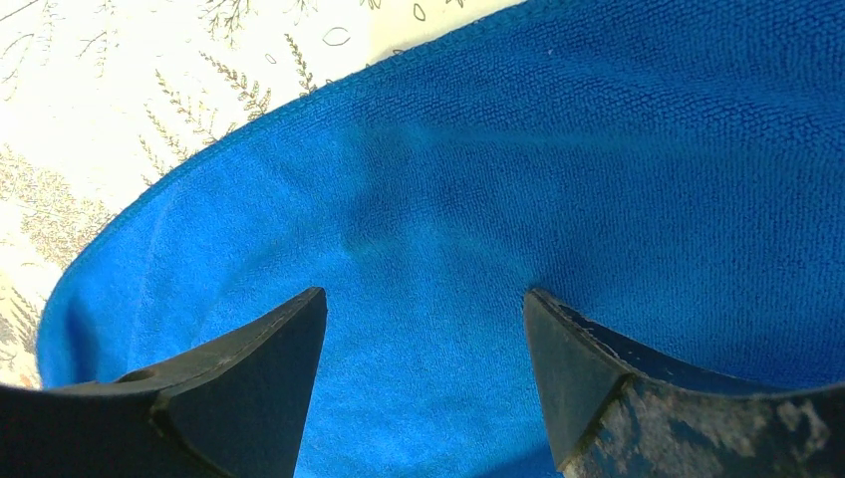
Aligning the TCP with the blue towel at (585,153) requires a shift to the right.
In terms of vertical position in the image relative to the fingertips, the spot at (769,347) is further down.
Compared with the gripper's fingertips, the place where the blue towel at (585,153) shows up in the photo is higher.
